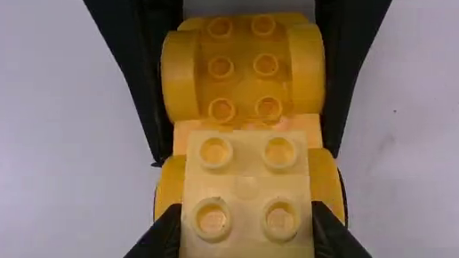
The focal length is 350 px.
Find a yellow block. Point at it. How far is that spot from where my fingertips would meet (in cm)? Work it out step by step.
Where the fingertips would meet: at (251, 222), depth ≈ 9.5 cm
Yellow block: at (245, 241), depth ≈ 8.2 cm
Ahead = object depth − fingertip depth = 8.2 − 9.5 = -1.3 cm
Right of the fingertips ≈ -0.1 cm
Down from the fingertips ≈ 0.0 cm
Distance = √(ahead² + right² + down²) = √((-1.3)² + (-0.1)² + 0.0²) = 1.3 cm
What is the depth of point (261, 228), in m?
0.08
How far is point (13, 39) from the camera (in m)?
0.17
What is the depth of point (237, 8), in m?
0.17
